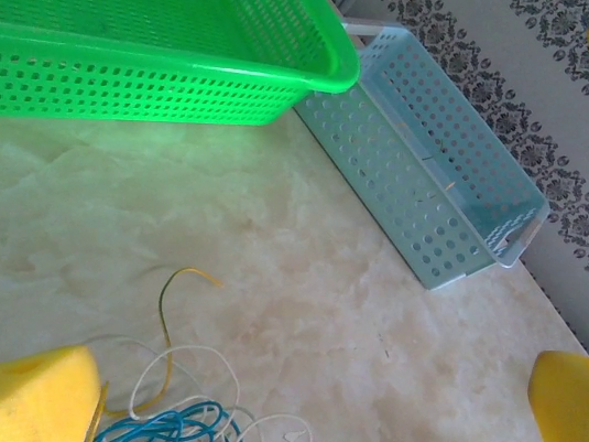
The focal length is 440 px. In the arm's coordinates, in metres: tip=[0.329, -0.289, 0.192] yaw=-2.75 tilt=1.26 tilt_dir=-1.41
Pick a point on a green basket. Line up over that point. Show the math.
Green basket: pixel (200, 33)
Where the gripper would land: below the image
Offset right in the image ≈ -0.031 m
Offset up in the image ≈ 0.380 m
Image right, in the arm's axes = (cos(yaw), sin(yaw)) = (cos(-2.75), sin(-2.75)) = (-0.924, -0.382)
Image up, in the arm's axes = (-sin(yaw), cos(yaw)) = (0.382, -0.924)
Move = offset right × image right + offset up × image up = -0.031 × (-0.924, -0.382) + 0.380 × (0.382, -0.924) = (0.174, -0.339) m
New position = tip + move = (0.329, -0.289) + (0.174, -0.339) = (0.503, -0.628) m
Length of the move = √(0.174² + (-0.339)²) = 0.381 m
Already lined up (within 0.02 m)? 0.381 ≥ 0.02, so no
